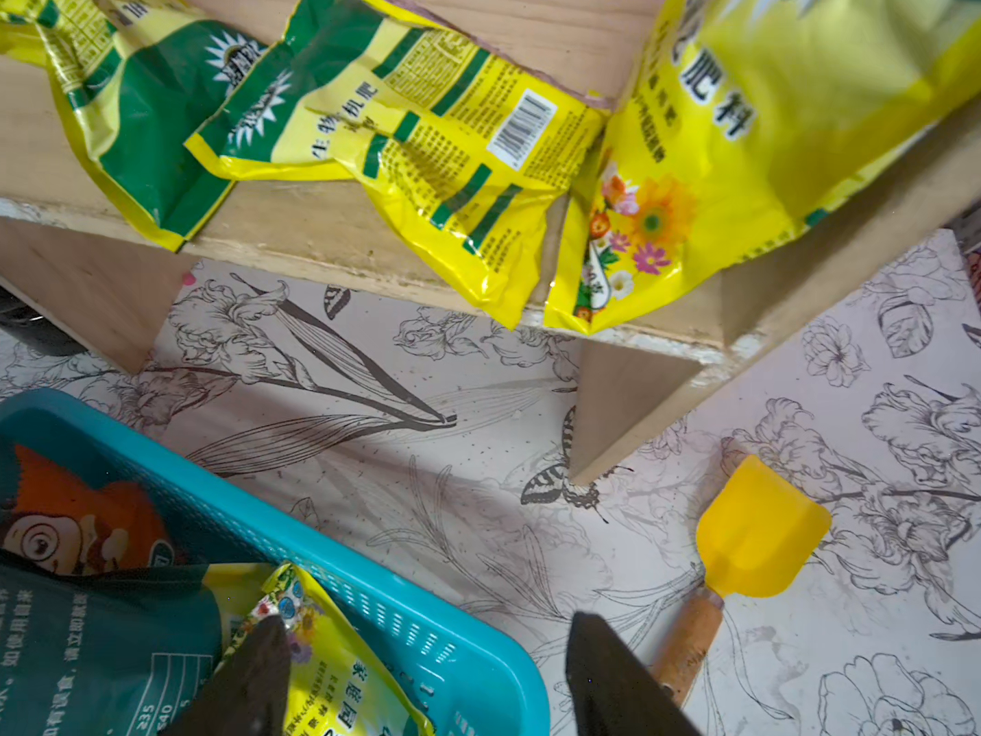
<question>Looking down from my wrist, is the teal basket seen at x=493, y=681 off to my left?</question>
<answer>No.</answer>
<question>displacement to the barcoded yellow packet seen at x=373, y=98, fingertip origin, gripper axes
Roughly is fine. Answer in a sentence.</question>
<answer>To land the fingertips on the barcoded yellow packet seen at x=373, y=98, translate the gripper 3 centimeters to the left, 10 centimeters up and 15 centimeters forward.</answer>
<question>What two moves in the plane normal to the approach direction would put the TCP in line with the yellow fertilizer bag seen at x=794, y=81? Roughly is fine. Answer in a sentence.</question>
<answer>To center the yellow fertilizer bag seen at x=794, y=81 on the tool axis, the gripper moves 8 centimeters to the right and 10 centimeters up.</answer>
<question>Looking at the image, how far left or right of the fingertips is the yellow scoop? Roughly is fine. Answer in a sentence.</question>
<answer>The off-center distance of the yellow scoop from the gripper centerline is 24 centimeters to the right.</answer>
<question>How far should I advance the hand so its fingertips are level with the yellow fertilizer bag seen at x=794, y=81? Roughly is fine. Answer in a sentence.</question>
<answer>In the pointing direction, the distance still to close between the jaws and the yellow fertilizer bag seen at x=794, y=81 is 6 centimeters.</answer>
<question>wrist cam says up or down from the gripper's centerline for the teal basket? Answer in a sentence.</question>
<answer>For the fingers to point right at the teal basket, the wrist-cam view says move down.</answer>
<question>Range to the teal basket? Roughly is fine. Answer in a sentence.</question>
<answer>The depth of the teal basket is 24 centimeters.</answer>
